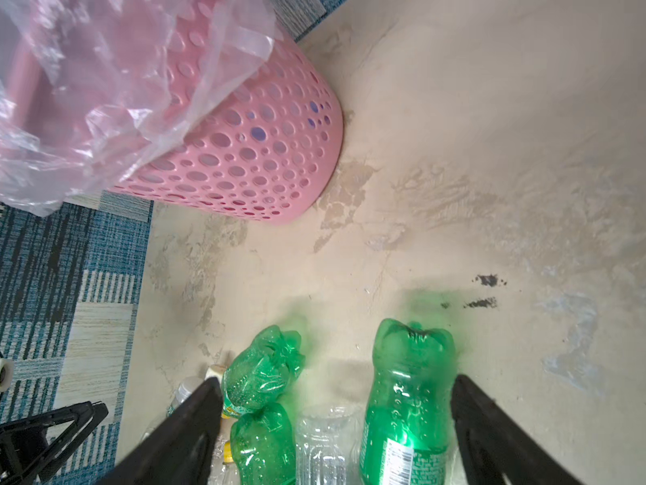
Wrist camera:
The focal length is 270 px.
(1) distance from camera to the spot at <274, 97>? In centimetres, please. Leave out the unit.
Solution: 24.4
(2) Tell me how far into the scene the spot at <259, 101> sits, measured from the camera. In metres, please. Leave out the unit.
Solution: 0.234
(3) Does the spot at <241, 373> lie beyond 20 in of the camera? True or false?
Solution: false
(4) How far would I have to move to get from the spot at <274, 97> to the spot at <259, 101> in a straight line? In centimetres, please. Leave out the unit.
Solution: 1.7
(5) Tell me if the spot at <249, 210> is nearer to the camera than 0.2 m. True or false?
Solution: false
